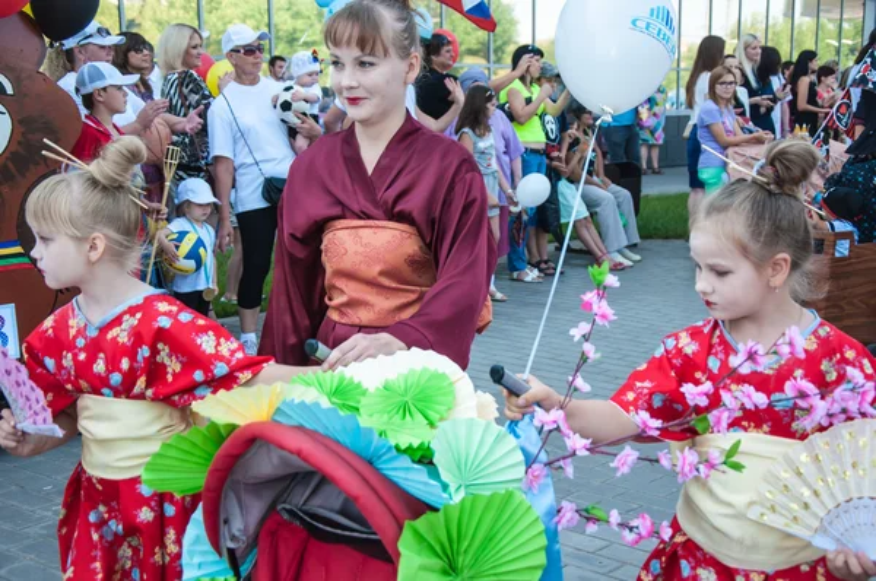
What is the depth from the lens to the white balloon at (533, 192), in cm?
864.1
